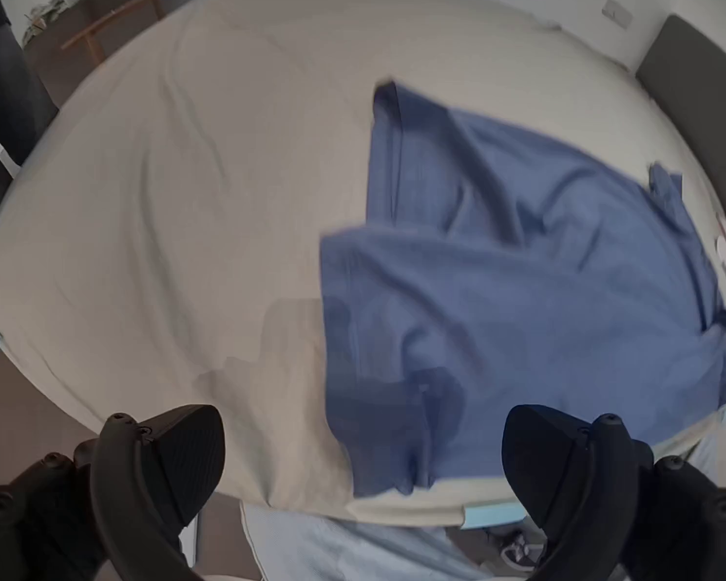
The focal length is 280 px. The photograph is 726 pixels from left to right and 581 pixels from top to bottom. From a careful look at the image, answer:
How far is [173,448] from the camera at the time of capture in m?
0.055

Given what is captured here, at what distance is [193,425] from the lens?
67 mm

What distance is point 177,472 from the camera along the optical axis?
53 mm

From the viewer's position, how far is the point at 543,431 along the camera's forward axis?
6.5 cm

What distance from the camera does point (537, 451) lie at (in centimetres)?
6.5

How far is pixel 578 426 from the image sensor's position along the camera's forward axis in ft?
0.188

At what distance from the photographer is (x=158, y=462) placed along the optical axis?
0.048 metres

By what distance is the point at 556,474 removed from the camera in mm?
53

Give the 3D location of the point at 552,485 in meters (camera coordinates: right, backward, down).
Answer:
(0.053, -0.053, 0.055)

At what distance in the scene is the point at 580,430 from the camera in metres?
0.055
